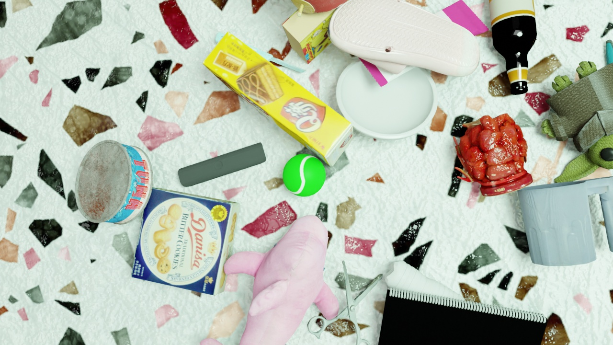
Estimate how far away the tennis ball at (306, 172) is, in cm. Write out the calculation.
Opposite edges: (282, 175), (326, 175)
Physical size ≈ 6.6 cm
Apparent size = 326 − 282 = 44 px
Focal length ≈ 440 px
Distance from the camera = focal length × physical size ÷ apparent size = 440 × 6.6 ÷ 44 = 66.0 cm
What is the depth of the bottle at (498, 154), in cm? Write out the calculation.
Opposite edges: (488, 115), (488, 196)
Physical size ≈ 11.5 cm
Apparent size = 196 − 115 = 81 px
Distance from the camera = focal length × physical size ÷ apparent size = 440 × 11.5 ÷ 81 = 62.5 cm
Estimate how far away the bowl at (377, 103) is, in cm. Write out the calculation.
Opposite edges: (336, 99), (436, 99)
Physical size ≈ 15.2 cm
Apparent size = 436 − 336 = 100 px
Distance from the camera = focal length × physical size ÷ apparent size = 440 × 15.2 ÷ 100 = 66.9 cm
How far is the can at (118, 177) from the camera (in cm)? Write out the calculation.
Opposite edges: (113, 140), (113, 223)
Physical size ≈ 13.1 cm
Apparent size = 223 − 140 = 83 px
Distance from the camera = focal length × physical size ÷ apparent size = 440 × 13.1 ÷ 83 = 69.4 cm
